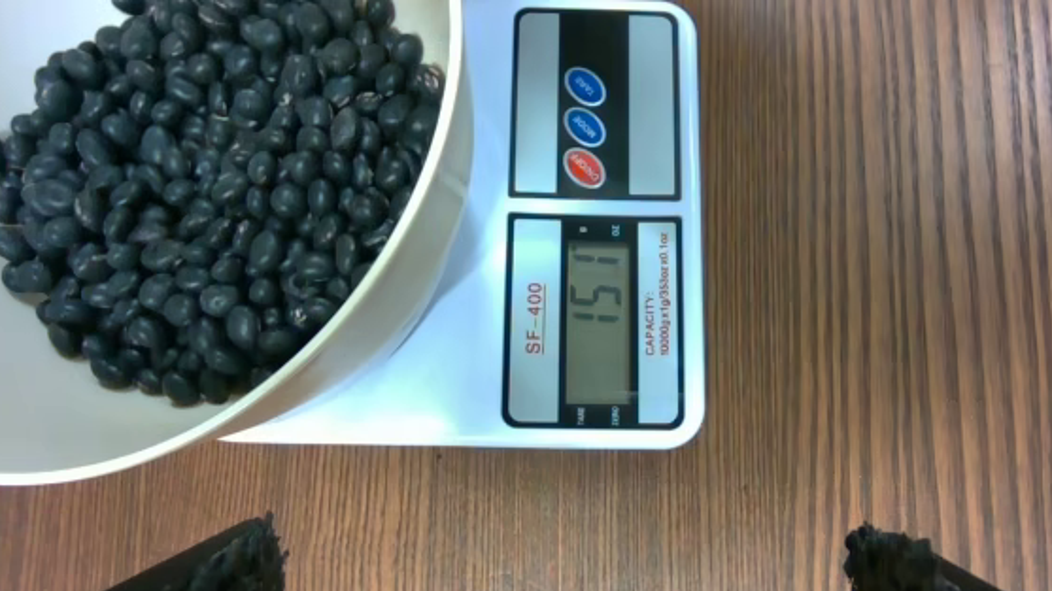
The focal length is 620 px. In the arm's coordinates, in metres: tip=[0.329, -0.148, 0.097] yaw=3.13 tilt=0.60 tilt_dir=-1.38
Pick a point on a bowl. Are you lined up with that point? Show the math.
Bowl: at (65, 431)
Where the gripper would land if it went straight down: (621, 488)
Gap right in the picture: about -0.126 m
Gap up in the picture: about 0.018 m
Picture right, in the arm's axes = (cos(yaw), sin(yaw)) = (cos(3.13), sin(3.13)) = (-1.000, 0.012)
Picture up, in the arm's axes = (-sin(yaw), cos(yaw)) = (-0.012, -1.000)
Move = gap right * picture right + gap up * picture up = -0.126 * (-1.000, 0.012) + 0.018 * (-0.012, -1.000) = (0.126, -0.020) m
Target = tip + move = (0.329, -0.148) + (0.126, -0.020) = (0.455, -0.168) m
Length of the move = sqrt(0.126^2 + (-0.020)^2) = 0.128 m
Lined up (within 0.02 m)? 0.128 >= 0.02, so no
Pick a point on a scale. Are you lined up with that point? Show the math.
Scale: at (548, 359)
Where the gripper would land if it went straight down: (621, 488)
Gap right in the picture: about -0.021 m
Gap up in the picture: about 0.041 m
Picture right, in the arm's axes = (cos(yaw), sin(yaw)) = (cos(3.13), sin(3.13)) = (-1.000, 0.012)
Picture up, in the arm's axes = (-sin(yaw), cos(yaw)) = (-0.012, -1.000)
Move = gap right * picture right + gap up * picture up = -0.021 * (-1.000, 0.012) + 0.041 * (-0.012, -1.000) = (0.021, -0.041) m
Target = tip + move = (0.329, -0.148) + (0.021, -0.041) = (0.350, -0.189) m
Length of the move = sqrt(0.021^2 + (-0.041)^2) = 0.046 m
Lined up (within 0.02 m)? 0.046 >= 0.02, so no
